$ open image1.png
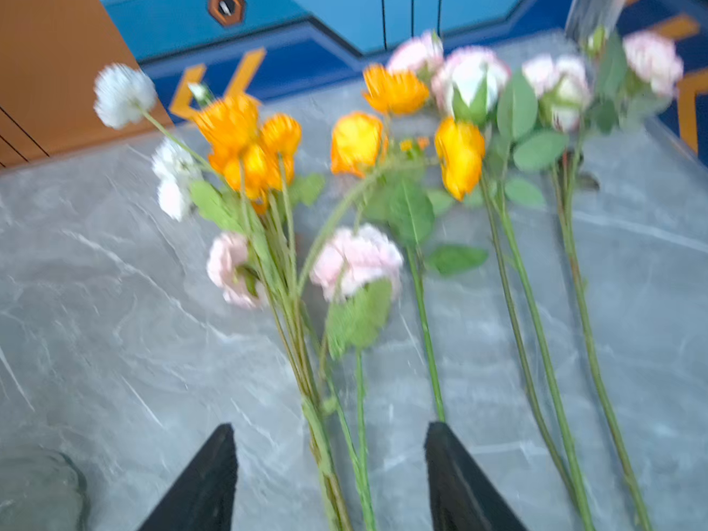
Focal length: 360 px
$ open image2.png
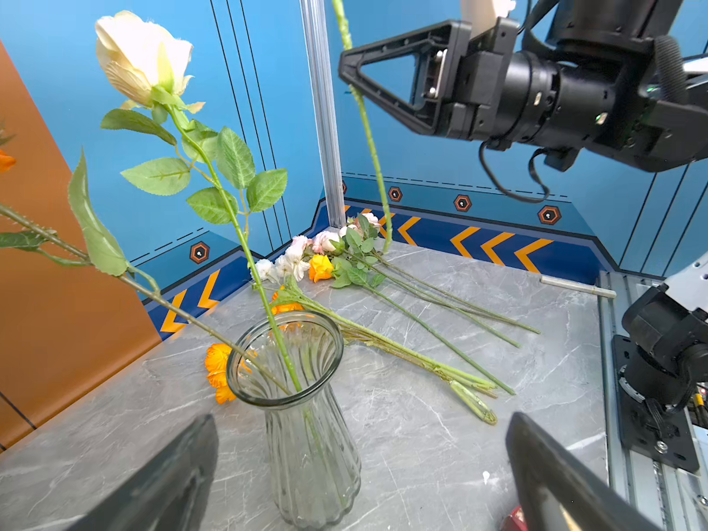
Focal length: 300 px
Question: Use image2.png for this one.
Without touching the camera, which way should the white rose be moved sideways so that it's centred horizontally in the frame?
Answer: right

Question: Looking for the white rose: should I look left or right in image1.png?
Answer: right

